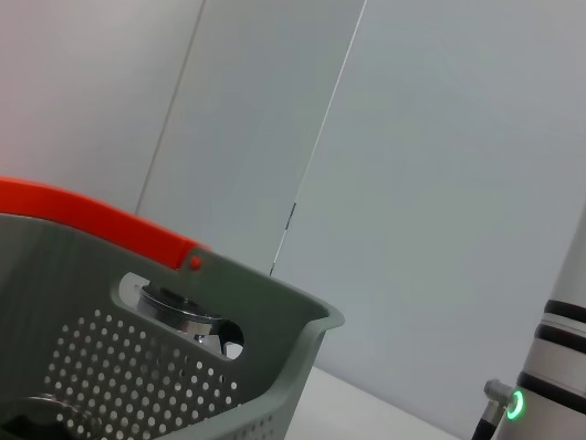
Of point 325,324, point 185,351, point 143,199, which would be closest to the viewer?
point 325,324

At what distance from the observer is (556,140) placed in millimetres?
851

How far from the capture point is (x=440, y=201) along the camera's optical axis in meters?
0.90

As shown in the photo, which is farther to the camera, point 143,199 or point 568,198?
point 568,198

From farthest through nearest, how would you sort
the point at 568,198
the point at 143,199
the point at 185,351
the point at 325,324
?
the point at 568,198, the point at 143,199, the point at 185,351, the point at 325,324

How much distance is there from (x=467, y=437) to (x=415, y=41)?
20.89 inches

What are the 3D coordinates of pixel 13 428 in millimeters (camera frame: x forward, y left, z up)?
(483, 199, -149)

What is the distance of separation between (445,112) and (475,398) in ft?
1.24

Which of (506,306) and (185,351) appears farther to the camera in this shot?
(506,306)

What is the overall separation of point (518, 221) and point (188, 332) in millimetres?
474

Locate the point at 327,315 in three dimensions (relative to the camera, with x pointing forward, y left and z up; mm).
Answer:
(391, -20, -56)

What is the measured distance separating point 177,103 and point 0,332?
0.900 feet

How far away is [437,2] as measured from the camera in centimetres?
92.5

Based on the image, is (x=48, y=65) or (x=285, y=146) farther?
(x=285, y=146)

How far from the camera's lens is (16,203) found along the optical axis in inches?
18.06

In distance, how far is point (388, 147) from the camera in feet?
3.08

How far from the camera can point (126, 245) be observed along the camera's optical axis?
477 millimetres

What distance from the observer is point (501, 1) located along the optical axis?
2.922 feet

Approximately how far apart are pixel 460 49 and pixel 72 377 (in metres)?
0.67

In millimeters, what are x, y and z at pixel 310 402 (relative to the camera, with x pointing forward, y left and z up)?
(800, -20, -217)

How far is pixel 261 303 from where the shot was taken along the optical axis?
43.2 centimetres

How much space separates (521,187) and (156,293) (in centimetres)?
49.9

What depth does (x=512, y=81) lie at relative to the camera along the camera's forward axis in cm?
87.8
